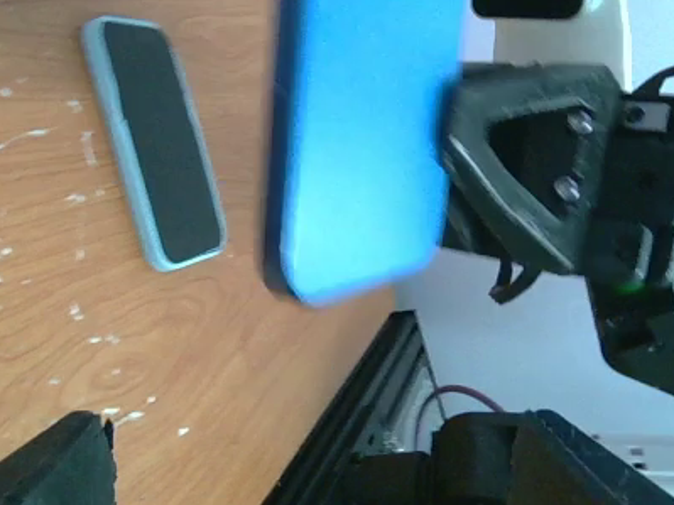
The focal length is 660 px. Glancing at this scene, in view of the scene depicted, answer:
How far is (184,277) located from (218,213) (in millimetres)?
52

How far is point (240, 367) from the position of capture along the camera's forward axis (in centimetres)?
44.2

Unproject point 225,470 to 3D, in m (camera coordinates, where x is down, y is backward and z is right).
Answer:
(0.131, -0.405, -0.068)

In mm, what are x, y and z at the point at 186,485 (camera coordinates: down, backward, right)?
(128, -368, -83)

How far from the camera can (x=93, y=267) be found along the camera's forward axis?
0.333 metres

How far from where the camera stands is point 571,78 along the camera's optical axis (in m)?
0.200

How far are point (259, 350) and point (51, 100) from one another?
0.224 meters

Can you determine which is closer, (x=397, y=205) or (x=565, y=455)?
(x=565, y=455)

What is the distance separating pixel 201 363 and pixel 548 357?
1.676ft

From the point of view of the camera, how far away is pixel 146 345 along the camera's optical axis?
0.359m

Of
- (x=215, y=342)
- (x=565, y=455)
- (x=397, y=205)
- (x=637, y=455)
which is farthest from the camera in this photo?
(x=637, y=455)

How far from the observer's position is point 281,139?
0.127 metres

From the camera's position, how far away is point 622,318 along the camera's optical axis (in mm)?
312

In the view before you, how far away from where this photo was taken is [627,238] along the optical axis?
8.35 inches

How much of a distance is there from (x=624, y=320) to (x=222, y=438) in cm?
23.8

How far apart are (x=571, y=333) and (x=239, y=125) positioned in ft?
1.554

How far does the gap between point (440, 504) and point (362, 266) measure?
14.81 inches

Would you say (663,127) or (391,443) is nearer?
(663,127)

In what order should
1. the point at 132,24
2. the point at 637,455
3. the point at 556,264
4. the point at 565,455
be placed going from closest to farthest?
the point at 565,455 → the point at 556,264 → the point at 132,24 → the point at 637,455

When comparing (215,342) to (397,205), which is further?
(215,342)

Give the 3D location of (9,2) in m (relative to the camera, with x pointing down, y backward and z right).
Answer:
(-0.124, -0.312, -0.163)

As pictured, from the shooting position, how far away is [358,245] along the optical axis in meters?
0.145

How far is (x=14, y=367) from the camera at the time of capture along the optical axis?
27.7 cm
